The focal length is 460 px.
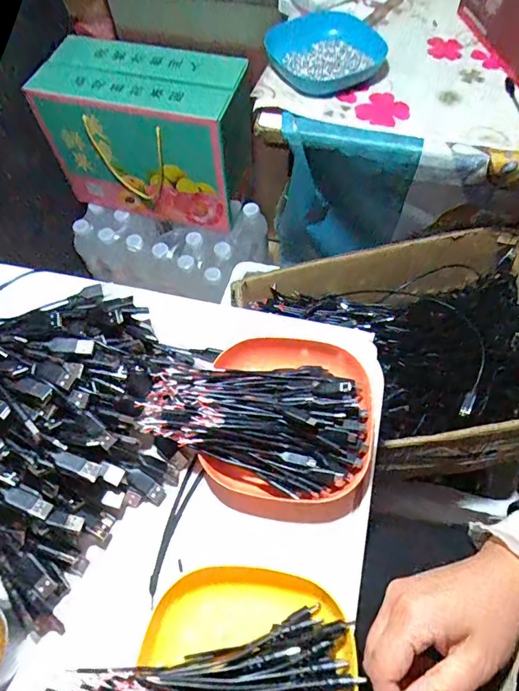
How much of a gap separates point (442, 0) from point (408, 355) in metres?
0.49

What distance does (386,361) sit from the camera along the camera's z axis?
0.59 m

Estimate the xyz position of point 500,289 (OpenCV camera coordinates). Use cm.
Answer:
(35.0, -8.1, 66.7)

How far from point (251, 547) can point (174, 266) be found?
0.58m

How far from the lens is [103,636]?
336 mm

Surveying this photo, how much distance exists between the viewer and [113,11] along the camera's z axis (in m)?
0.73

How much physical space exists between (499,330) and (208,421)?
500 mm

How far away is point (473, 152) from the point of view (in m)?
0.52

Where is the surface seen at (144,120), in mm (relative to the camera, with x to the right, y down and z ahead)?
(-173, -339, 691)

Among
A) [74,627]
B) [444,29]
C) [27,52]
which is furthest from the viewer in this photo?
[27,52]

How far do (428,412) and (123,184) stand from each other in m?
0.64

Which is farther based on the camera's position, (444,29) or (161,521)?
(444,29)

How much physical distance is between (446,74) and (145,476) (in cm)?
60.3

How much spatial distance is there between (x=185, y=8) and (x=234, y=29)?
8.4cm

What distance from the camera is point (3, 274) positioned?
0.52 metres

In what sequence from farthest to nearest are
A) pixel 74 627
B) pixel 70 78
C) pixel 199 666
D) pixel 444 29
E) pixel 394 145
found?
1. pixel 70 78
2. pixel 444 29
3. pixel 394 145
4. pixel 74 627
5. pixel 199 666

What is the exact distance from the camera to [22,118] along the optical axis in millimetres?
788

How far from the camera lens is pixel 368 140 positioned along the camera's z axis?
0.54 m

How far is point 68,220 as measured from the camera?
903mm

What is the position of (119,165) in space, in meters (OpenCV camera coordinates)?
(-0.240, -0.307, 0.783)

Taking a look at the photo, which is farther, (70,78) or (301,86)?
(70,78)

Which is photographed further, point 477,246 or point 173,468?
point 477,246

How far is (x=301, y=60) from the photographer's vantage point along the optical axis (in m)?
0.59
